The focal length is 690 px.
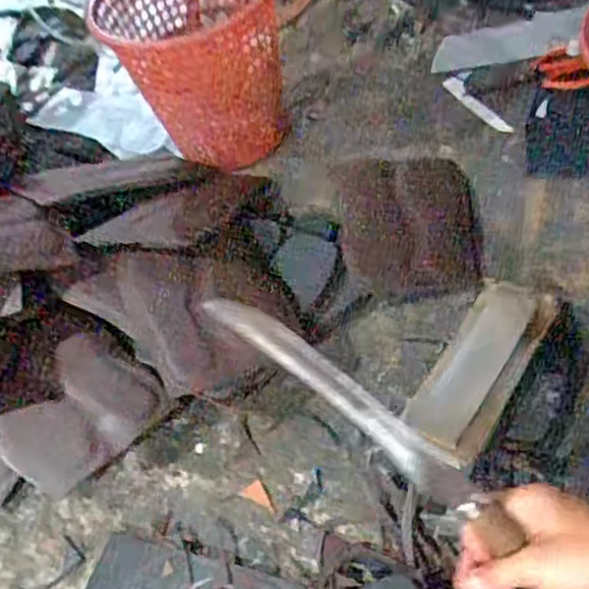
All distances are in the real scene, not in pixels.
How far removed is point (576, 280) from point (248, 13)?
669mm

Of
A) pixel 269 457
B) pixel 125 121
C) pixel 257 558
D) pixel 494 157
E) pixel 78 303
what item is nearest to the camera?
pixel 257 558

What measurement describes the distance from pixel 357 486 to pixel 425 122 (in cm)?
56.3

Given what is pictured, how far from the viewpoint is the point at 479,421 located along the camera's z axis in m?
0.670

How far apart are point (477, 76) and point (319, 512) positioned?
71.6cm

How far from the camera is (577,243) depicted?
824 millimetres

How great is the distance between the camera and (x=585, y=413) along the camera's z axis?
669 mm

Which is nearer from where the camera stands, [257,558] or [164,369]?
[257,558]

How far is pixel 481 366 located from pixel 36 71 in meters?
1.089

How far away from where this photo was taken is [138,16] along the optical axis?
1090 mm

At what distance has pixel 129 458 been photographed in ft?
2.564

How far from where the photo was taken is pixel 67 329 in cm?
84.9

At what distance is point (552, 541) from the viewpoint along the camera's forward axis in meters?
0.388

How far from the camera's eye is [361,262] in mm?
864

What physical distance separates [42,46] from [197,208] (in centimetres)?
74.1

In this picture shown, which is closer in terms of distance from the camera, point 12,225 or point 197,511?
point 197,511

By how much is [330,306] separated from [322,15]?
0.592 meters

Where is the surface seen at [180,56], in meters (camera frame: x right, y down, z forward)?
(-0.144, -0.302, 0.937)

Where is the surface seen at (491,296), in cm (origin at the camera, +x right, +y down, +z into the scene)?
(22.0, 0.2, 75.4)

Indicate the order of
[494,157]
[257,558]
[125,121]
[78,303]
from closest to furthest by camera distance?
[257,558]
[78,303]
[494,157]
[125,121]

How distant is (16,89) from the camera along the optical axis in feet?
4.564

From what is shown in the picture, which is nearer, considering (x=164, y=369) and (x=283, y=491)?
(x=283, y=491)

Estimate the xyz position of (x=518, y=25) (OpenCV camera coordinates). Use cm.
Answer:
(36.3, -43.1, 113.8)
